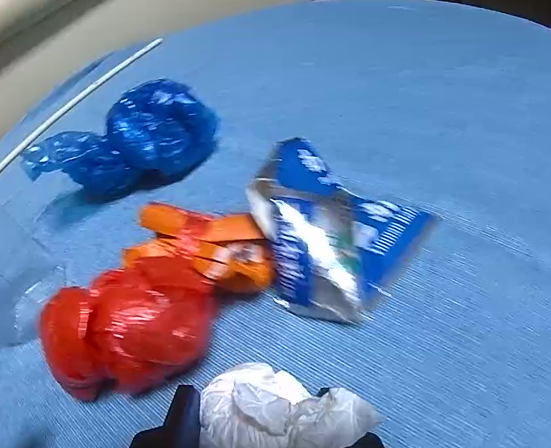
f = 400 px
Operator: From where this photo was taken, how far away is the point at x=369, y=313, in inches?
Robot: 6 inches
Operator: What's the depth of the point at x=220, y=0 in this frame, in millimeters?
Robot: 692 millimeters
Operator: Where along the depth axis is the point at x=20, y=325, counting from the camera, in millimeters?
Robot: 192 millimeters
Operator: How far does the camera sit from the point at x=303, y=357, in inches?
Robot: 6 inches
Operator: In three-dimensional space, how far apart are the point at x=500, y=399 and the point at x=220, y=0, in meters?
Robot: 0.78 meters
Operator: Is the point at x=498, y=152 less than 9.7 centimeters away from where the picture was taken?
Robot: No
